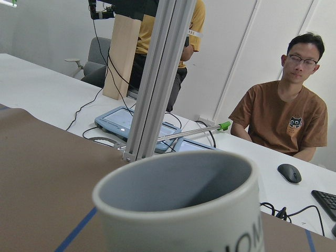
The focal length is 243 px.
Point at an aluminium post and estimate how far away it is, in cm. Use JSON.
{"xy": [157, 78], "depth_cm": 48.7}
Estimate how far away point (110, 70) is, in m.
1.198
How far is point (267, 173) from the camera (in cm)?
94.1
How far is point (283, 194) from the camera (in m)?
0.831
